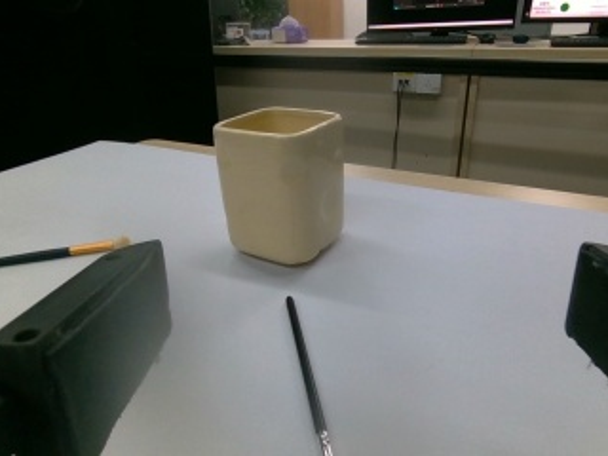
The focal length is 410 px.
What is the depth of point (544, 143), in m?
1.404
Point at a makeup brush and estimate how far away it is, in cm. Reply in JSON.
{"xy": [94, 247], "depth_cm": 36.3}
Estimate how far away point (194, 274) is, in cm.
33.0
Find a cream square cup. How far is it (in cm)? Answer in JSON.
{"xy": [278, 143], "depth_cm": 28.3}
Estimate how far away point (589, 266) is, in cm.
8.2
